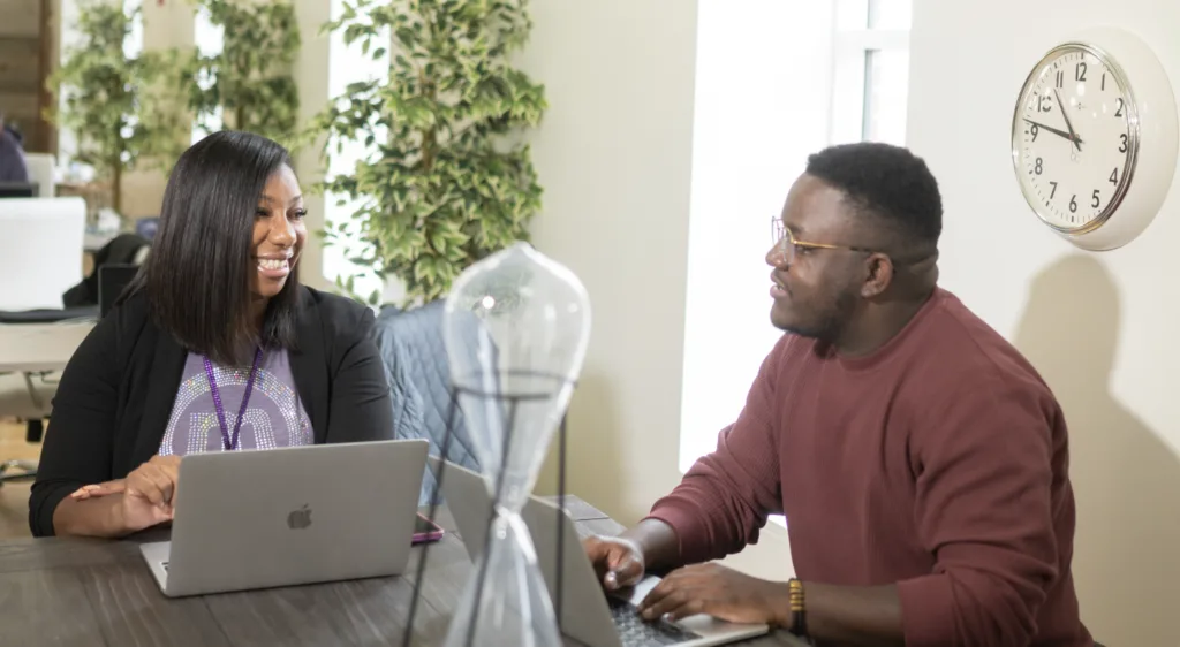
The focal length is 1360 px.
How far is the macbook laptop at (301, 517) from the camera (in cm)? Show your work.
Edges: (140, 546), (415, 521)
True size ≈ 35.7 cm
Apparent size = √((415 - 140)² + (546 - 521)²) = 276 px
Depth = focal length · true size / apparent size = 1360 · 35.7 / 276 = 175.9 cm
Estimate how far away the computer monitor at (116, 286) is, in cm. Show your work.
Edges: (137, 265), (100, 316)
True size ≈ 19.9 cm
Apparent size = √((137 - 100)² + (316 - 265)²) = 63 px
Depth = focal length · true size / apparent size = 1360 · 19.9 / 63 = 429.6 cm
